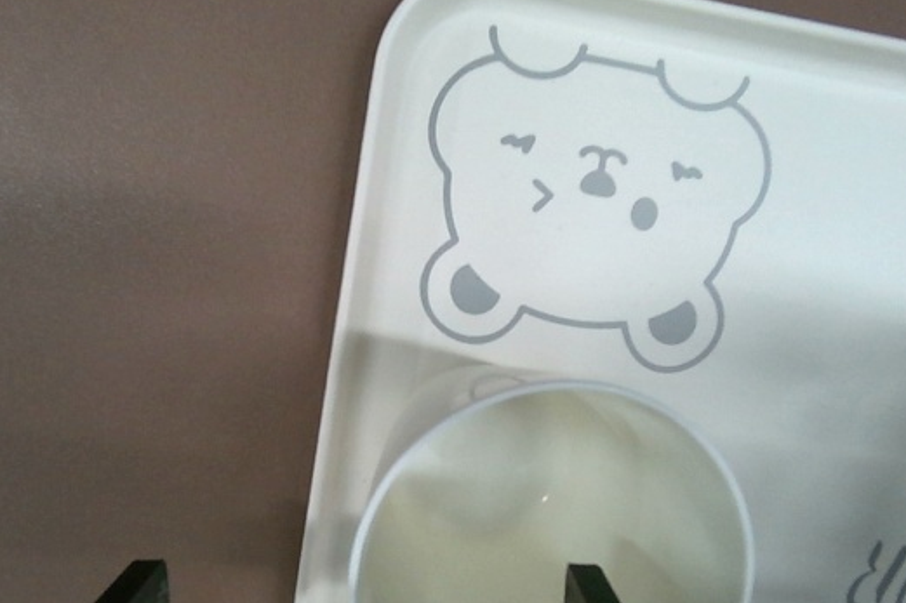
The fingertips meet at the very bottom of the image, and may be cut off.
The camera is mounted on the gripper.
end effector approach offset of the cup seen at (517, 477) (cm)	4.1
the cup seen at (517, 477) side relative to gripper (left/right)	right
